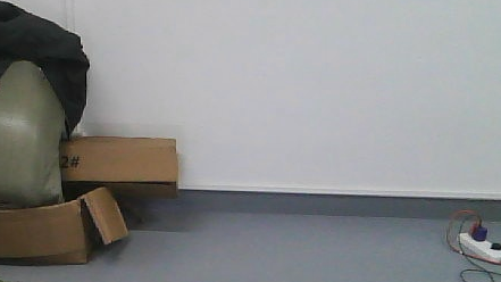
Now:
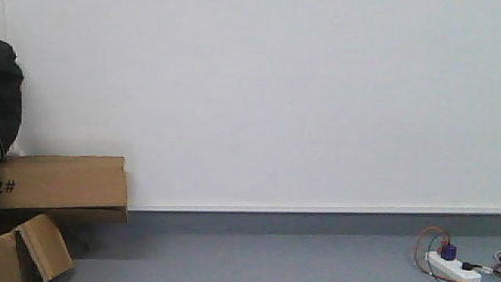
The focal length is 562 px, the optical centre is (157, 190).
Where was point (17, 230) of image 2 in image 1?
[82, 198]
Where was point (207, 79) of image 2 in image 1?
[254, 68]
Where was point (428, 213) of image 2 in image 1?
[463, 198]
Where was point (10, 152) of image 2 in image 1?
[74, 133]
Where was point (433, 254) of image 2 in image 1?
[464, 235]
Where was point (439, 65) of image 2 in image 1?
[475, 57]
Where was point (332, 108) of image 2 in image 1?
[371, 97]
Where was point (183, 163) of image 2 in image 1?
[229, 146]
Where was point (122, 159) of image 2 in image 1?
[173, 141]
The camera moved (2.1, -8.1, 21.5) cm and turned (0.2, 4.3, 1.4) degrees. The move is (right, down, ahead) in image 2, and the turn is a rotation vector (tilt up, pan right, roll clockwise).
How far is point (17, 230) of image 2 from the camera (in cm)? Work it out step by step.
In image 1: (82, 198)
Lens distortion: small
Corrected for the turn = (82, 198) rotated by (-0.2, -4.3, -1.4) degrees = (39, 202)
Parallax in y = 202 - 230 = -28 px
Pixels from centre = 202 - 190 = 12 px
Depth = (focal length × move down - pixels from centre × move ahead) / parallax = (562 × (-8.1) - 12 × 21.5) / (-28) = (-4552.2 - 258) / (-28) = -4810.2 / (-28) = 171.8 cm
